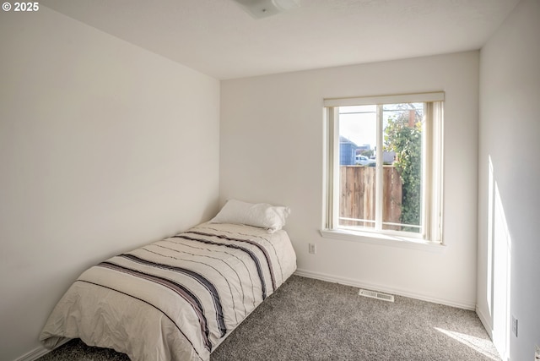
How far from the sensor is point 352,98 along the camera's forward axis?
10.2 feet

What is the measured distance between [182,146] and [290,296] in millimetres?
2006

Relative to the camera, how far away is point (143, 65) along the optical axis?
9.02 feet

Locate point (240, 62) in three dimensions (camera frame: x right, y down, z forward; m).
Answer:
(-0.31, -1.25, 3.07)

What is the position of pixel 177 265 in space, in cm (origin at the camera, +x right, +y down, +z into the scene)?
(-70, 65, 220)

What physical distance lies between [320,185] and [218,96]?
1796 millimetres

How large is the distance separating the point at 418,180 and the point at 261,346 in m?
2.22

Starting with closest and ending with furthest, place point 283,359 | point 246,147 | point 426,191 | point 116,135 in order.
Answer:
point 283,359
point 116,135
point 426,191
point 246,147

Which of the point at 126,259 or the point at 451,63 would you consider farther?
the point at 451,63

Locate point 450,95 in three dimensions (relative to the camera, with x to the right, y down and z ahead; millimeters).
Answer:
(1705, -806, 2740)

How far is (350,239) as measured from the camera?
3205mm

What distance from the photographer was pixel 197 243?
8.99ft

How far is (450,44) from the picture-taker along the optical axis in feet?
8.29

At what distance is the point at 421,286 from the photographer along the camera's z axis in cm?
291

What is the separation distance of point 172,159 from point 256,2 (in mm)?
1900

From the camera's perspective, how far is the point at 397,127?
10.1 feet

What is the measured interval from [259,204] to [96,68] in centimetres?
206

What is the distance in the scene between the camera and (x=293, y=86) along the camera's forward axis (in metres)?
3.41

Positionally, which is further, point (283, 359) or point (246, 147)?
point (246, 147)

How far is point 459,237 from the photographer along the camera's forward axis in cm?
276

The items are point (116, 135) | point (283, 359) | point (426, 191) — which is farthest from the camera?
point (426, 191)

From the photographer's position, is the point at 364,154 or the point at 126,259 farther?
the point at 364,154

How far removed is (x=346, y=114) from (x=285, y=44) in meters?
1.15
